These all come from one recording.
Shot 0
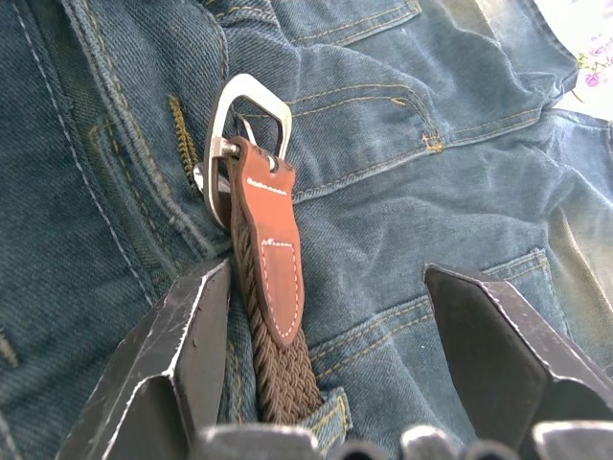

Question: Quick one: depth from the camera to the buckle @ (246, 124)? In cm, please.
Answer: 12.5 centimetres

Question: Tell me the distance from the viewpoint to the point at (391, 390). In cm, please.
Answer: 12.7 centimetres

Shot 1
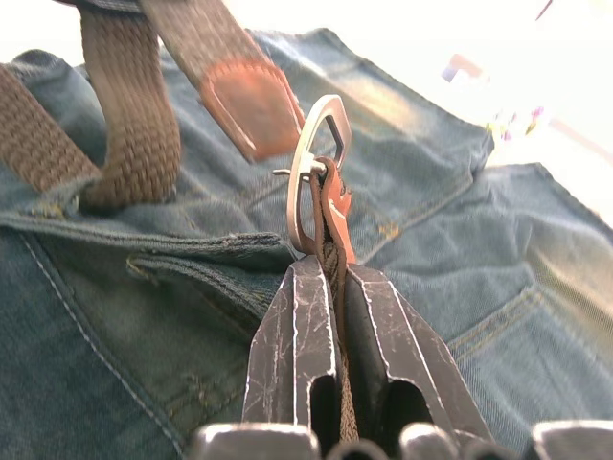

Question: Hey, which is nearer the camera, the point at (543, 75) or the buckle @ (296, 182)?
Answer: the buckle @ (296, 182)

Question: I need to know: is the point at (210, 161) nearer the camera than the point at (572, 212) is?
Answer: yes

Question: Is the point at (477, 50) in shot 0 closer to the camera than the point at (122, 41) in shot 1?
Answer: no

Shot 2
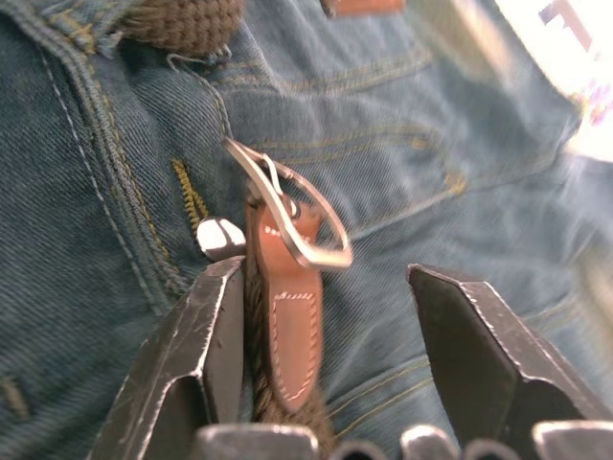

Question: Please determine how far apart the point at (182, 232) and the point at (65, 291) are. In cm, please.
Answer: 3.2 centimetres

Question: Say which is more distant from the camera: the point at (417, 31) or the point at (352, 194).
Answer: the point at (417, 31)

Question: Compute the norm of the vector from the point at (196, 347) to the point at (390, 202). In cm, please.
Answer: 12.3 centimetres

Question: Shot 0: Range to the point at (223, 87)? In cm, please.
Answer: 10.3 centimetres

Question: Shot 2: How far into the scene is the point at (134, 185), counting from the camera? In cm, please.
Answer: 10.1 centimetres

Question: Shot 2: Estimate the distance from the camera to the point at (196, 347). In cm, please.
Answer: 6.3 centimetres

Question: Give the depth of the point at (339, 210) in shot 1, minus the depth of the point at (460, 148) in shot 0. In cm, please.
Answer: -10.8 centimetres

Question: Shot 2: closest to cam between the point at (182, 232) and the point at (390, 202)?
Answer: the point at (182, 232)

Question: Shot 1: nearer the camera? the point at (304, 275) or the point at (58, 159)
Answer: the point at (304, 275)

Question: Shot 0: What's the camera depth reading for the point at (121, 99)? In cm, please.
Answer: 10.1 centimetres

